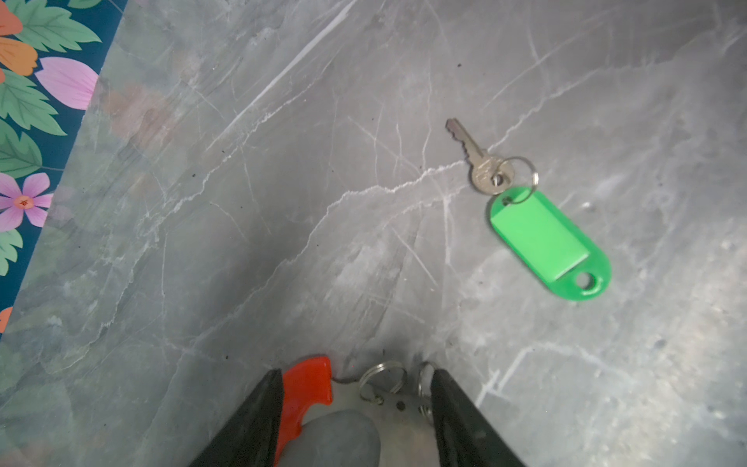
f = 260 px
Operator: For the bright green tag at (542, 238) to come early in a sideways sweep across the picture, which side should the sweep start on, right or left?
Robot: Right
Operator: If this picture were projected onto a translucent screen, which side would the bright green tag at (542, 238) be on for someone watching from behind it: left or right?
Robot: Left
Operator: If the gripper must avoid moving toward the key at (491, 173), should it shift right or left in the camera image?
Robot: Left
